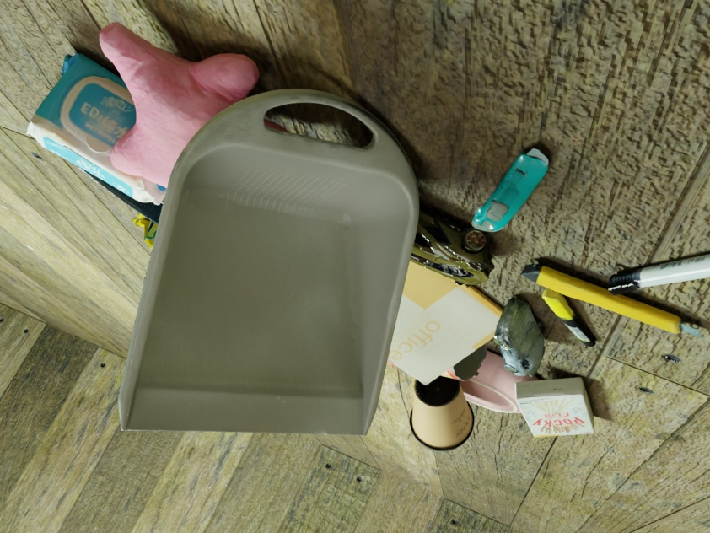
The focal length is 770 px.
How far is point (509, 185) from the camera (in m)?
0.608
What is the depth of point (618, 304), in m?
0.696
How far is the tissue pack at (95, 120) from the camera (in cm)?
73.6
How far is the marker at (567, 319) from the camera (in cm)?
78.6
